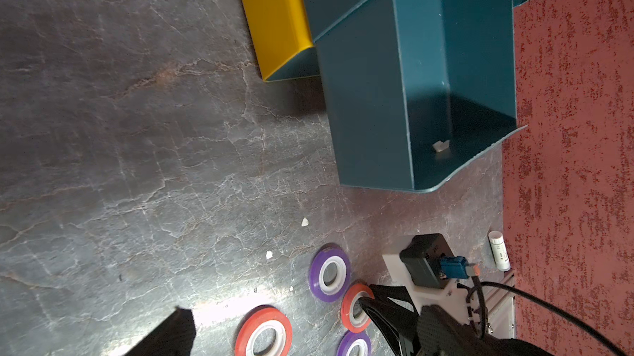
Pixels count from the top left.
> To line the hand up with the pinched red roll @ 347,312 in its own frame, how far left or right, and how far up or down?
Shift 4.7 centimeters to the right and 16.1 centimeters down.
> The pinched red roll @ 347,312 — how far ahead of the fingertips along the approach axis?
12.0 centimeters more.
